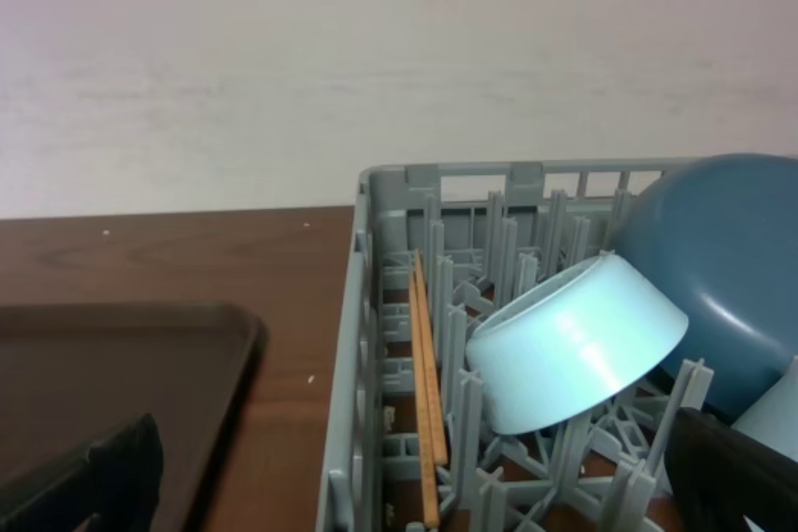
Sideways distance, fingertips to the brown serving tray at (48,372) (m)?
0.268 left
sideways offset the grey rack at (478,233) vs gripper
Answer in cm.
5.8 right
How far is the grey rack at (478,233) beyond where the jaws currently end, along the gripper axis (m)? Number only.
0.378
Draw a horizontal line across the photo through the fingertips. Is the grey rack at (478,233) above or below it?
above
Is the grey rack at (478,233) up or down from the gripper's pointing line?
down
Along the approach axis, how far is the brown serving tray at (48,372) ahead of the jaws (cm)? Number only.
22.0
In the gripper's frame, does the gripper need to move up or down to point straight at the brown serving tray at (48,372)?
down
